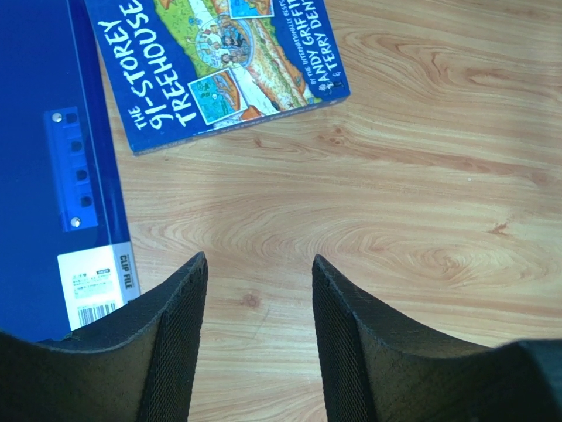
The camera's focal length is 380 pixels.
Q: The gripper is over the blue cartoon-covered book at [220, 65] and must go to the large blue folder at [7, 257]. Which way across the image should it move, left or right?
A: left
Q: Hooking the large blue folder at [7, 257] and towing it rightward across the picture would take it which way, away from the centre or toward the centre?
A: toward the centre
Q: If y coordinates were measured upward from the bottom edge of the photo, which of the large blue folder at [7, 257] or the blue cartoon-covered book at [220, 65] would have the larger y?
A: the blue cartoon-covered book
